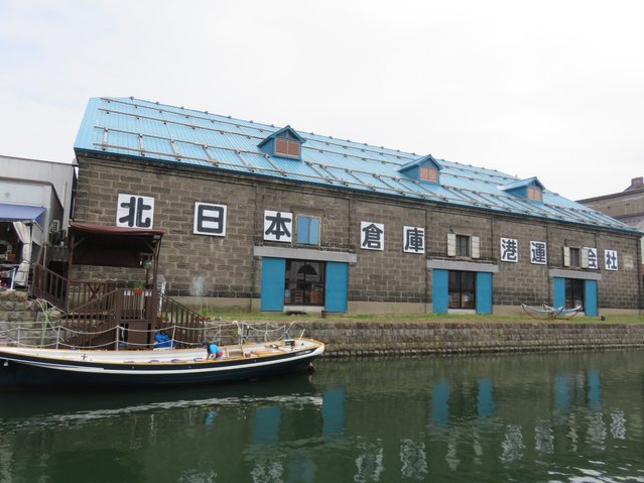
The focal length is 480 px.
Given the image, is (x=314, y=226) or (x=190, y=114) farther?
(x=190, y=114)

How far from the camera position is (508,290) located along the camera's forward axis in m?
29.6

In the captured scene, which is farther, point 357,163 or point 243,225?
point 357,163

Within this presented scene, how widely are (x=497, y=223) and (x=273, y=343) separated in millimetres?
18877

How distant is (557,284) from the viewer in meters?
31.8

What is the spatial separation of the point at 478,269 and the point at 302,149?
42.1 feet

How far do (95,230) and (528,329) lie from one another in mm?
20779

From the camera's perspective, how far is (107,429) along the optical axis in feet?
32.4

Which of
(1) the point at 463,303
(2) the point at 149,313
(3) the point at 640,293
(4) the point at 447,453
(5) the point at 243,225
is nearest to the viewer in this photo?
(4) the point at 447,453

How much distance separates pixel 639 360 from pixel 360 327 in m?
13.6

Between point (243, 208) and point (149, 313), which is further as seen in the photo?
point (243, 208)

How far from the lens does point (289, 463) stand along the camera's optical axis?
8457mm

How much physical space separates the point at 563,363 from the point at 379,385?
11.0 metres

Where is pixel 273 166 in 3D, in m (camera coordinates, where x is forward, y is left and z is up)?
(24.62, 2.50, 3.85)

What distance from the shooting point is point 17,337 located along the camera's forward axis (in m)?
13.6

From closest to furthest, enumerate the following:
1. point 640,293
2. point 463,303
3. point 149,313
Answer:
1. point 149,313
2. point 463,303
3. point 640,293

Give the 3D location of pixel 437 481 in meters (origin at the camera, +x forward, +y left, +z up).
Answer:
(7.85, -1.91, -3.94)

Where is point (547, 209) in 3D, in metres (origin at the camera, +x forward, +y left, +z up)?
(34.30, -16.22, 2.32)

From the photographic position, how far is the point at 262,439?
966 centimetres

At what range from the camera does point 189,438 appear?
31.2 ft

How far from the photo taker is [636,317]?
3437cm

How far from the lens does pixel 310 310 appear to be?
2399 centimetres

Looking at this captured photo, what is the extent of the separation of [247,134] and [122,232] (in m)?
15.9
